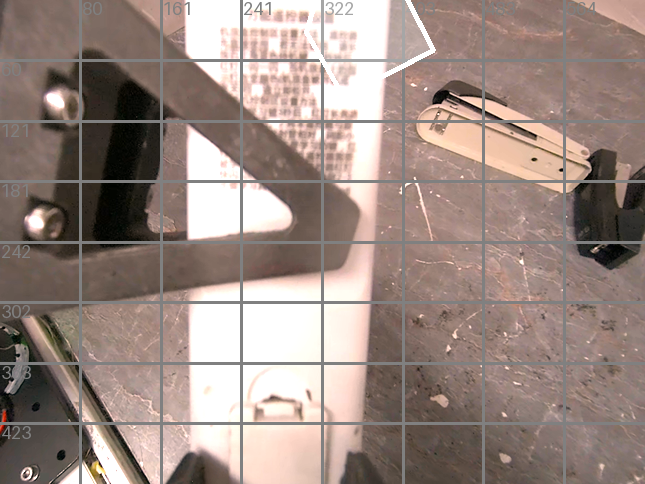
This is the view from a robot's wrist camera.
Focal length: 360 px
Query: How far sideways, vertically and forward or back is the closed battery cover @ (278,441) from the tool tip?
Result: 0.2 centimetres right, 1.5 centimetres up and 0.4 centimetres back in the hand's frame.
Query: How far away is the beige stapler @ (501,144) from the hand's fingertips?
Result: Around 37.2 centimetres, I'd say.
